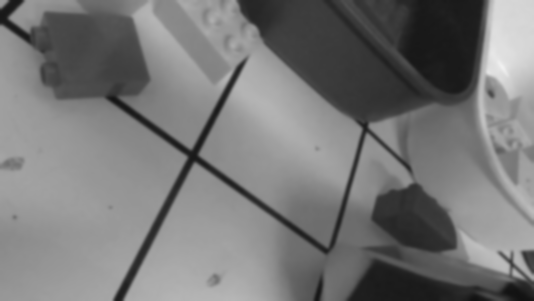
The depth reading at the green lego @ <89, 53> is 7 in.
